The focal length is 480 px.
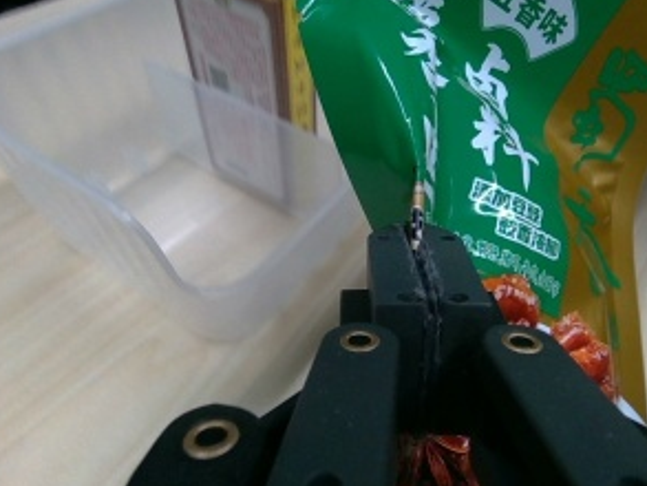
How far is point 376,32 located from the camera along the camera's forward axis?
0.11 metres

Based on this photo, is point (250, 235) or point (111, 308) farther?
point (250, 235)

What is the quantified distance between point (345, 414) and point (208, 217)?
223 mm

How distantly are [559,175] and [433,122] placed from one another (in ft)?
0.19

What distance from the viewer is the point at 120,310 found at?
23.2 centimetres

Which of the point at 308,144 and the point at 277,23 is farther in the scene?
the point at 308,144

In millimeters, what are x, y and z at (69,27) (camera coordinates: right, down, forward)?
(-116, -99, 230)

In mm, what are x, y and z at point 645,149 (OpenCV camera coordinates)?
(108, -31, 150)

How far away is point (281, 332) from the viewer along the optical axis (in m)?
0.22

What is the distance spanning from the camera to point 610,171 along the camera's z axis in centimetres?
15.2

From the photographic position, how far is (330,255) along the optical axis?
0.823 feet

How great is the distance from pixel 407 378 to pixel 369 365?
1.6 centimetres

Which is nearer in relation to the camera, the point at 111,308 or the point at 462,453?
the point at 462,453

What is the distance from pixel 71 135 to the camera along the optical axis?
25.3 centimetres

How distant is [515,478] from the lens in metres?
0.06

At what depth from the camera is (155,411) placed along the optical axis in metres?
0.20

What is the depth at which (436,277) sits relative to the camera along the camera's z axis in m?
0.08

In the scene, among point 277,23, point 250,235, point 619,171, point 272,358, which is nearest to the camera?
point 619,171

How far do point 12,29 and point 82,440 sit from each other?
1.205 ft

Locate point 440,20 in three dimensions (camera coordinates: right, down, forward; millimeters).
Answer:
(33, -63, 131)

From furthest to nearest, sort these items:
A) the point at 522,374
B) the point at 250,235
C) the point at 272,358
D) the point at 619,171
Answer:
the point at 250,235, the point at 272,358, the point at 619,171, the point at 522,374

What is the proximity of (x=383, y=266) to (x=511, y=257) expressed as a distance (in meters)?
0.06

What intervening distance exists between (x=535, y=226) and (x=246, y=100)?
14.9 centimetres
